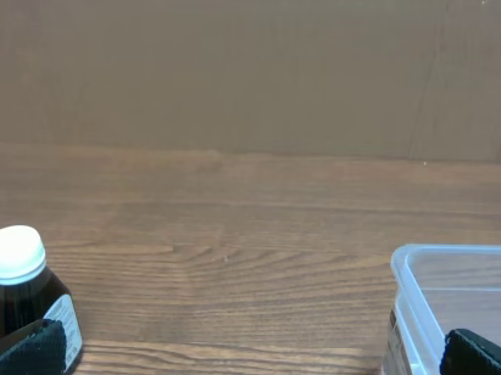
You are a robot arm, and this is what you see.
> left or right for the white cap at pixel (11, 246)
Left.
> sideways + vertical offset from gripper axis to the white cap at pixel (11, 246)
Left: 5.4 in / down: 1.9 in.
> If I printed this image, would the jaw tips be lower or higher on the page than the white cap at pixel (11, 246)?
Lower.
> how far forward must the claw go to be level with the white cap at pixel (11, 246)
4.7 in.
